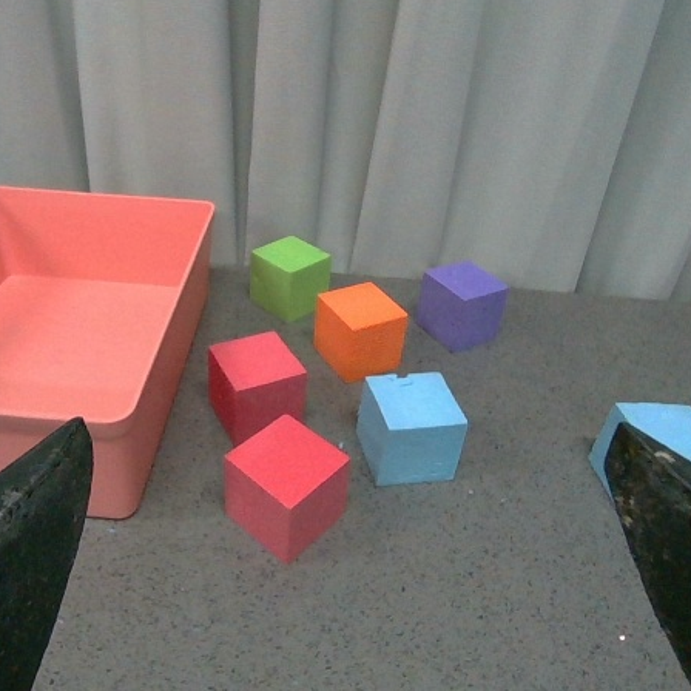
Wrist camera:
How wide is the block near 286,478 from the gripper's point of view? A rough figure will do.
83 mm

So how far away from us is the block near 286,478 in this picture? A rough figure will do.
387 mm

